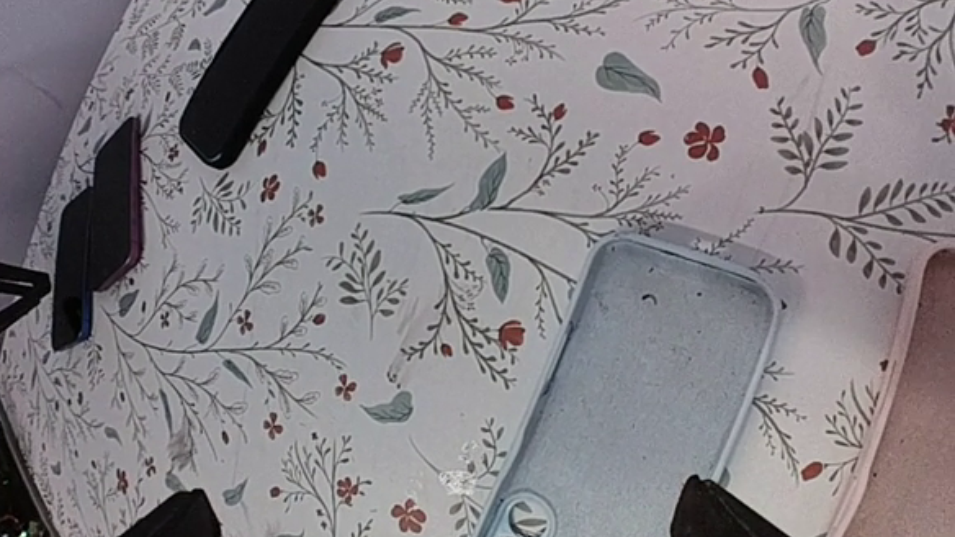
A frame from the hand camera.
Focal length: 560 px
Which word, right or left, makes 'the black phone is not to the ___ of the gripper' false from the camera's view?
left
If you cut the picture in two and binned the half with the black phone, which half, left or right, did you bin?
left
